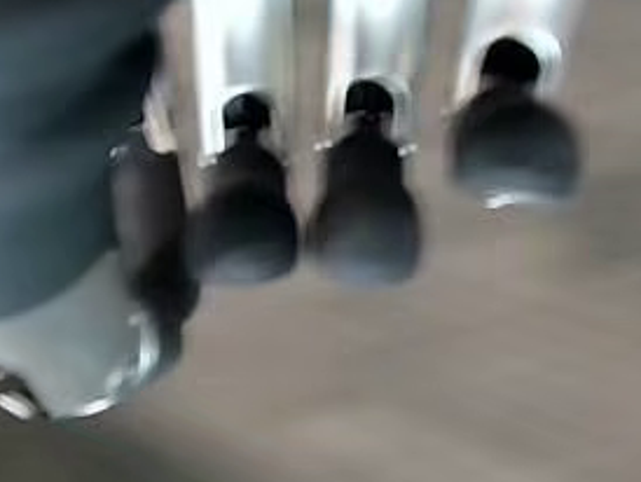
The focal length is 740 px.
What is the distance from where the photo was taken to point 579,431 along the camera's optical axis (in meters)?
0.507

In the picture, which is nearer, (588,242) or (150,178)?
(150,178)

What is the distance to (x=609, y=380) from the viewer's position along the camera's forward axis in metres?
0.507

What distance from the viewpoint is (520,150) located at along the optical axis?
0.447 ft

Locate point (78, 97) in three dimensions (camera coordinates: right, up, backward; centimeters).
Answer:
(-2.5, 1.5, -7.5)

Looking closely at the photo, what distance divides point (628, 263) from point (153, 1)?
19.86 inches

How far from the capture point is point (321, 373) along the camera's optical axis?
23.03 inches

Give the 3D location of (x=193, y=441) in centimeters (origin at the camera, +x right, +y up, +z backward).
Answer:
(-10.8, -16.9, -61.5)

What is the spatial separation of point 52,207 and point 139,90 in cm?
2.0

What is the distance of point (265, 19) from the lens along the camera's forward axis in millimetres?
121

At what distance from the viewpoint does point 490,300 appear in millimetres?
549

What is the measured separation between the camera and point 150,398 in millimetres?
638

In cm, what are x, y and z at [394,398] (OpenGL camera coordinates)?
(5.4, -11.8, -55.8)

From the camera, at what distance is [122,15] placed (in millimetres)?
67

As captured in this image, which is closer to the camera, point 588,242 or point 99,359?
point 99,359

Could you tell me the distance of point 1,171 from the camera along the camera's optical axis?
0.253 ft

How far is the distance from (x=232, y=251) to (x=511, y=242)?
0.457 meters

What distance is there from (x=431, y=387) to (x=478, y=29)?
0.447m

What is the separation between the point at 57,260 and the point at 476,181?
0.075m

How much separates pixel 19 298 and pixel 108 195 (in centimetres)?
2.1
